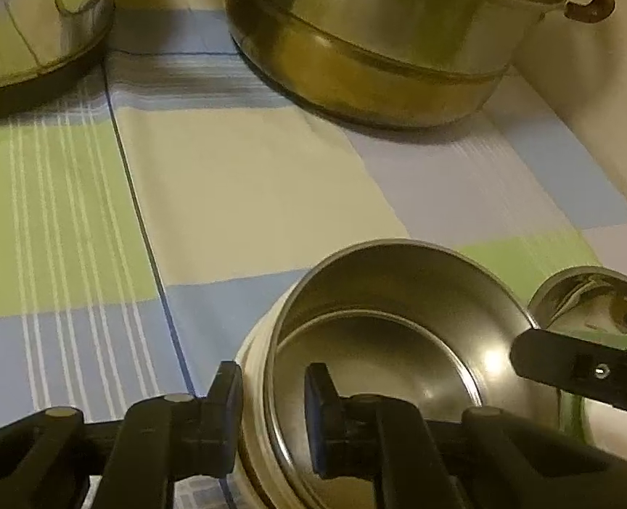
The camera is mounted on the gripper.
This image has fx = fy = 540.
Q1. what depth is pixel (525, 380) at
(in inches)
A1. 7.6 in

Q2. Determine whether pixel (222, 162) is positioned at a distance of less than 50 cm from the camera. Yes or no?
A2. yes

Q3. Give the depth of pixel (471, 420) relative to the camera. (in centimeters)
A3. 9.6 cm

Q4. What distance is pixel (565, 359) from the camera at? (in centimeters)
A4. 17.0 cm

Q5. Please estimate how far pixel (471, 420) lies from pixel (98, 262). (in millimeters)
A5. 243 mm

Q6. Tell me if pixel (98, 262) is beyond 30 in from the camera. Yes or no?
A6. no

